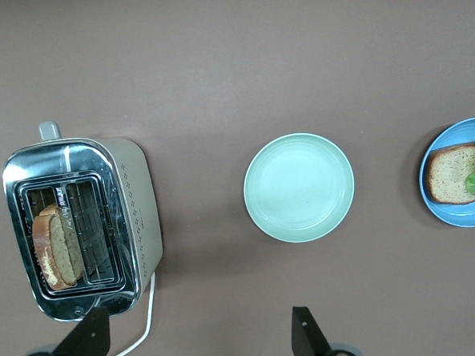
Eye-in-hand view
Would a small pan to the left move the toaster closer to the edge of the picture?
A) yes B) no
B

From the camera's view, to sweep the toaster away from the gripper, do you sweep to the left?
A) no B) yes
B

